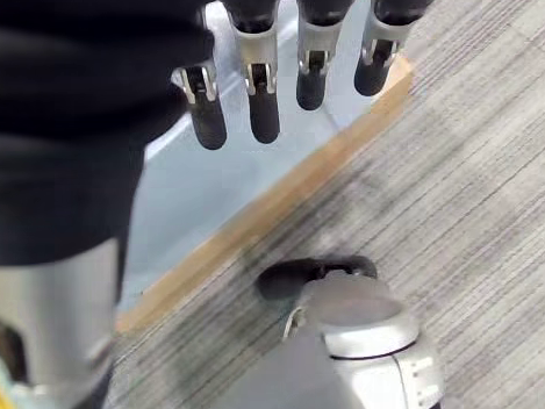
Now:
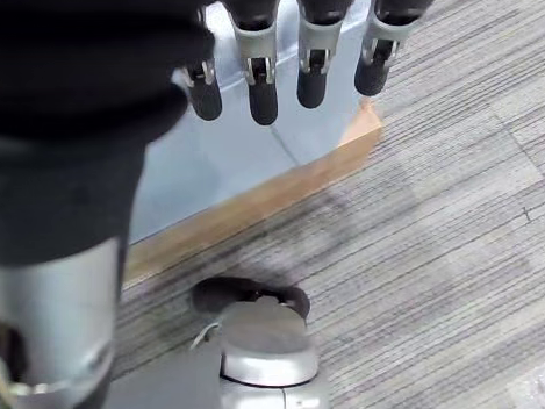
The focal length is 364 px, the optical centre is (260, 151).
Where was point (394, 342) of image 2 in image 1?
[471, 285]
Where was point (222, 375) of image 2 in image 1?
[329, 355]
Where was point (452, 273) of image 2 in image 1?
[513, 204]
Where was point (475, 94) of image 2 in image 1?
[493, 17]
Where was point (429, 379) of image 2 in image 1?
[515, 312]
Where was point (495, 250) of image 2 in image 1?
out of view
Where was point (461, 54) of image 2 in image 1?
out of view
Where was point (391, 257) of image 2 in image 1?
[446, 203]
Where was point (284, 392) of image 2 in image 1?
[394, 358]
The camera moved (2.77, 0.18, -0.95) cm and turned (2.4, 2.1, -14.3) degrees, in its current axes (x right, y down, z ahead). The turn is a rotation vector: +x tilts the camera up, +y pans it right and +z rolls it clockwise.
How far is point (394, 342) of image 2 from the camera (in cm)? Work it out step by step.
Same point in image 1: (471, 285)
Lens distortion: small
Without the rotation = (471, 285) rotated by (-2.4, -2.1, 14.3) degrees = (416, 347)
Parallax in x = 416 - 394 = 22 px
Pixels from centre = 416 - 260 = 156 px
Depth = (focal length * move right - pixels from centre * move ahead) / parallax = (364 * 2.77 - 156 * (-0.95)) / 22 = (1008.28 - (-148.2)) / 22 = 1156.48 / 22 = 52.6 cm
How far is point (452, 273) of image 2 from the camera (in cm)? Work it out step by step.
Same point in image 1: (513, 204)
Lens distortion: small
Without the rotation = (513, 204) rotated by (-2.4, -2.1, 14.3) degrees = (474, 277)
Parallax in x = 474 - 452 = 22 px
Pixels from centre = 474 - 260 = 214 px
Depth = (focal length * move right - pixels from centre * move ahead) / parallax = (364 * 2.77 - 214 * (-0.95)) / 22 = (1008.28 - (-203.3)) / 22 = 1211.58 / 22 = 55.1 cm
